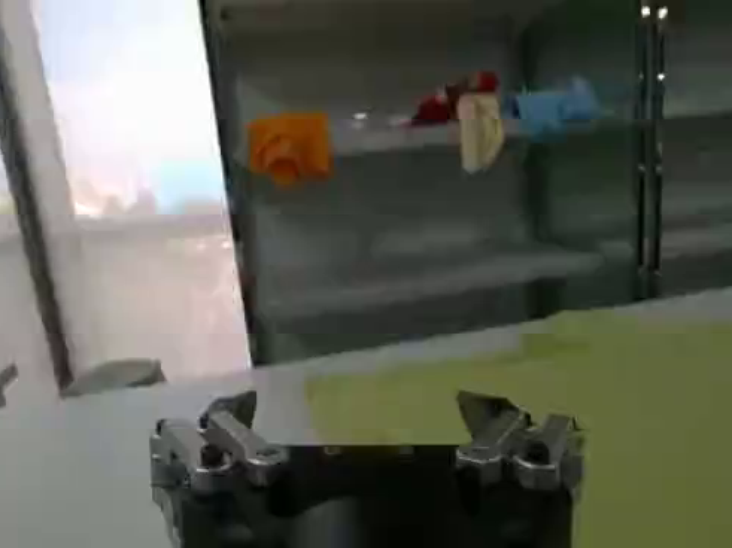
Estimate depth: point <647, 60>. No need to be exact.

approximately 114cm

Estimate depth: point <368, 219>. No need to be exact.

approximately 120cm

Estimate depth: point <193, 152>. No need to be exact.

approximately 118cm

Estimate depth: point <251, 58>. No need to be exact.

approximately 105cm

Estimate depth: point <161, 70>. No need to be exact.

approximately 114cm

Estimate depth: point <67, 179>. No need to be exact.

approximately 116cm

